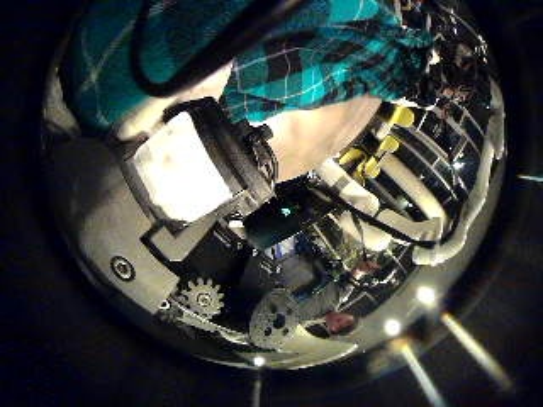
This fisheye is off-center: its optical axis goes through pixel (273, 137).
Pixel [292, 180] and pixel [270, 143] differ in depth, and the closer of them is pixel [270, 143].
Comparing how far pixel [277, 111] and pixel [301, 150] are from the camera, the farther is pixel [301, 150].
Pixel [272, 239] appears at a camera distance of 364 mm.
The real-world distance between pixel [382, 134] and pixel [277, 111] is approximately 3937 mm.
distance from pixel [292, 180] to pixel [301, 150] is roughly 278 mm
